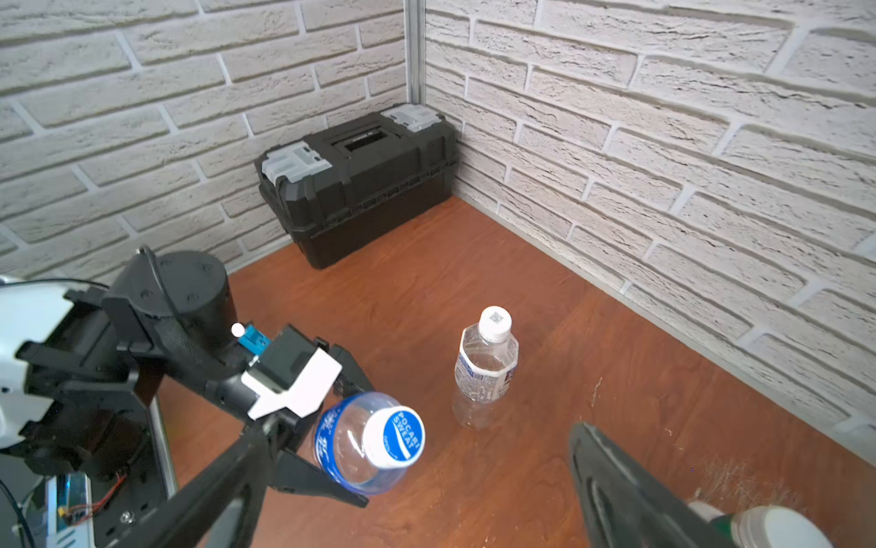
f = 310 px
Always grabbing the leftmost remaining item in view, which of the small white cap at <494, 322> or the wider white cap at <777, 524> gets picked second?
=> The wider white cap
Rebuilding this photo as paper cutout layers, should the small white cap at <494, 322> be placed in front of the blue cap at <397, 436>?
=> No
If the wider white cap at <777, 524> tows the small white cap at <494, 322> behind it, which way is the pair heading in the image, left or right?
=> Right
